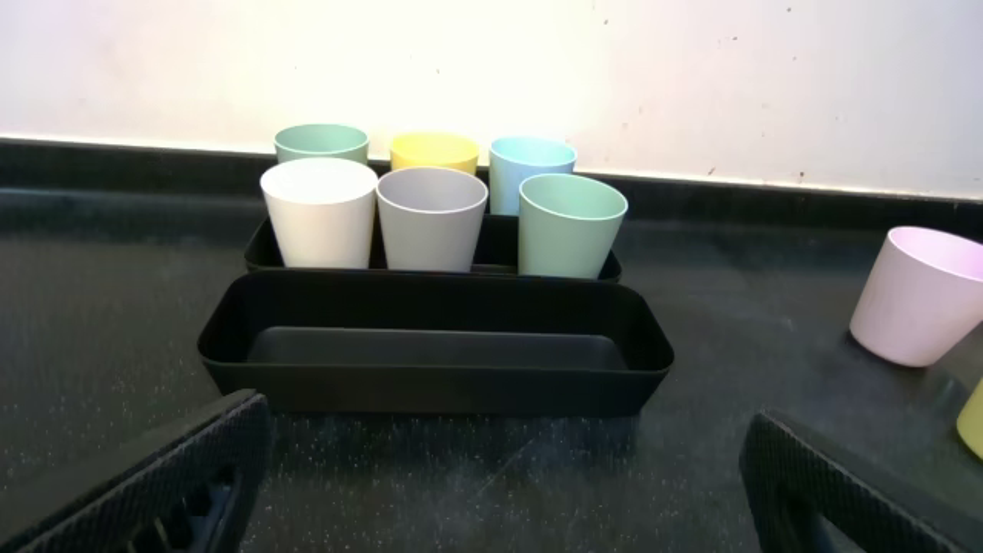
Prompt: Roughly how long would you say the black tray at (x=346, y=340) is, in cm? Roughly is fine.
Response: 27 cm.

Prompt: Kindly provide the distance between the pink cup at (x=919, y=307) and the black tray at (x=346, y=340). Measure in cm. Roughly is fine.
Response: 40 cm.

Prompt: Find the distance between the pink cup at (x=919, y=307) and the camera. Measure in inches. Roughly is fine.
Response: 14 in.

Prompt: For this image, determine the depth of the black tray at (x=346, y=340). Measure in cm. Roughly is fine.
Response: 34 cm.

